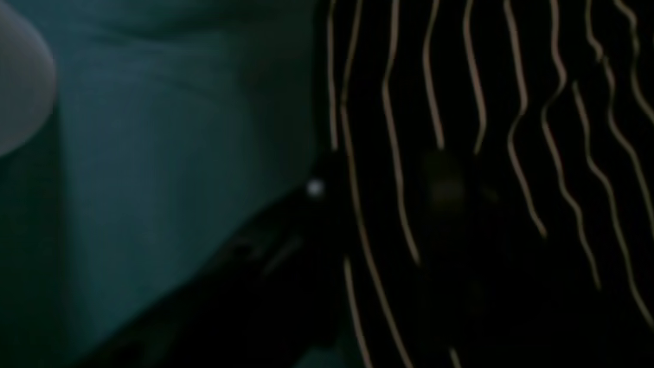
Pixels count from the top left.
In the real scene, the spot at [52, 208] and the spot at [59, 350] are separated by 6.5 centimetres, point to point.
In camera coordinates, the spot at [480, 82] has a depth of 27.2 centimetres.
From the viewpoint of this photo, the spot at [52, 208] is 24.0 centimetres away.
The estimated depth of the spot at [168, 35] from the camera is 26.2 centimetres.
